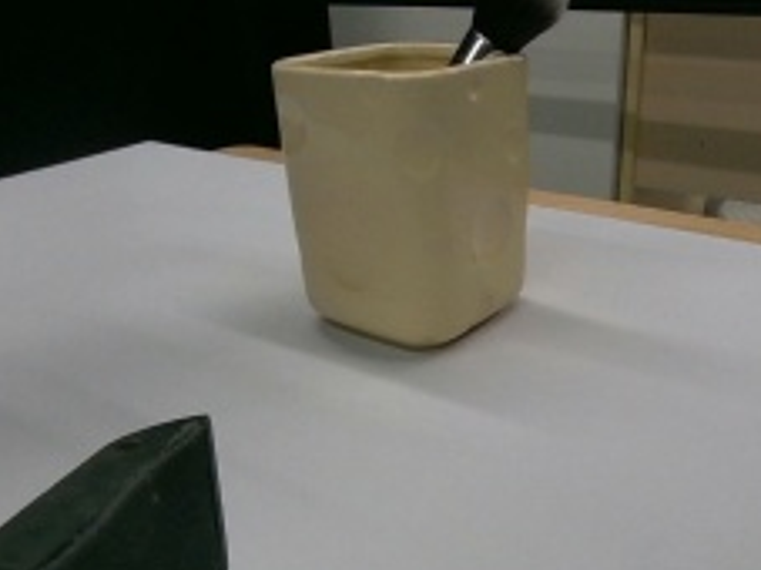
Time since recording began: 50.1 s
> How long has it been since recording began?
50.1 s
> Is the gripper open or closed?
Can't tell from this view
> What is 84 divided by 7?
12
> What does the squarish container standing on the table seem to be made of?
It seems to be made of glazed ceramic.
> From this photo, how wide is the cup at (407,189)?
About 9.7 cm
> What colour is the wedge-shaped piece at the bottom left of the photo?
It is dark green.
> Tell me how far into the scene the cup at (407,189) sits, measured from the camera.
About 26.5 cm
